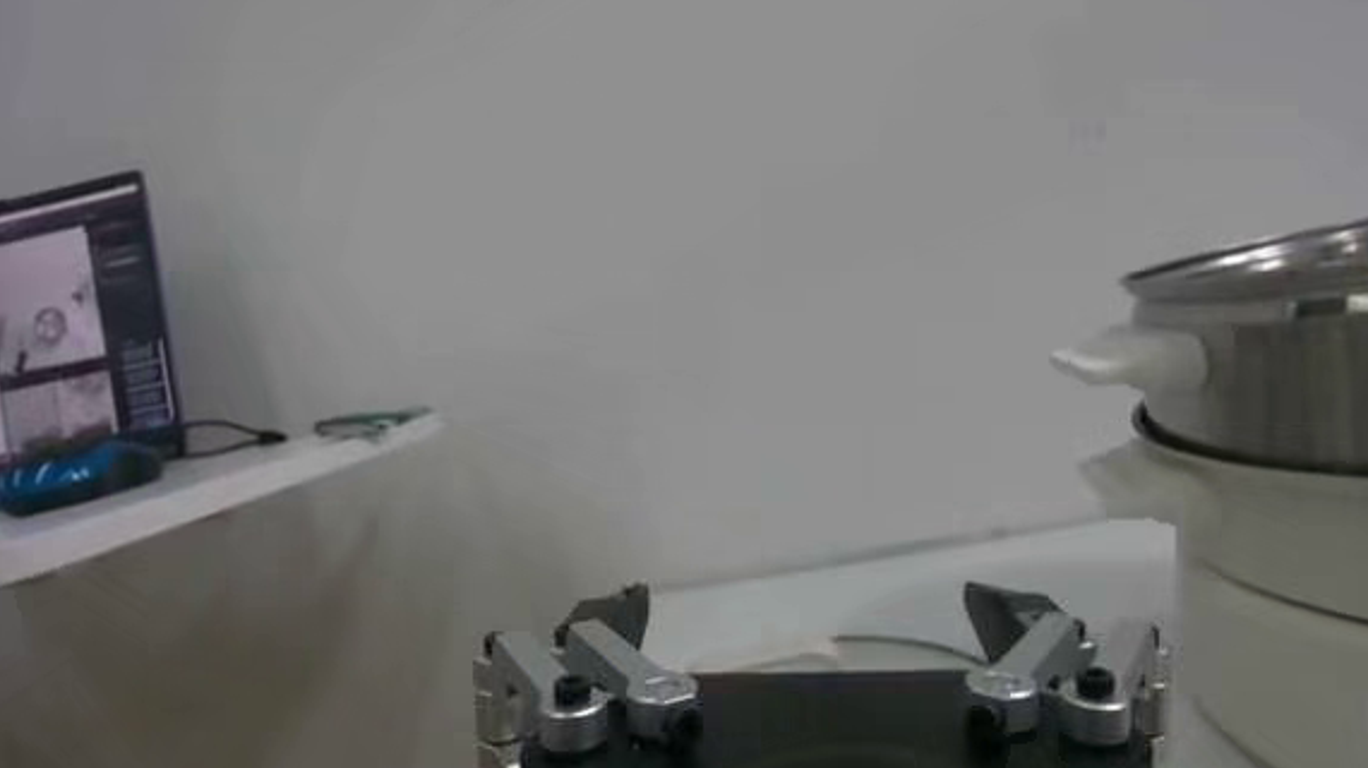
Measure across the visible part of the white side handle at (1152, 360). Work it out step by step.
Physical size ≈ 6.2 cm
Edge pixels: (1060, 350), (1205, 366)
Size in pixels = √((1205 - 1060)² + (366 - 350)²) = 146 px
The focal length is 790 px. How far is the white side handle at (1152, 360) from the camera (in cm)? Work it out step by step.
Distance from the camera = focal length · physical size / size in pixels = 790 · 6.2 / 146 = 33.5 cm
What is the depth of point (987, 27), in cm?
64.0
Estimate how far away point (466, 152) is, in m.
0.713
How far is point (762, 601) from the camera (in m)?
0.658
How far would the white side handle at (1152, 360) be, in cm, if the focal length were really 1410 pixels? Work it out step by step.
Distance from the camera = focal length · physical size / size in pixels = 1410 · 6.2 / 146 = 59.9 cm
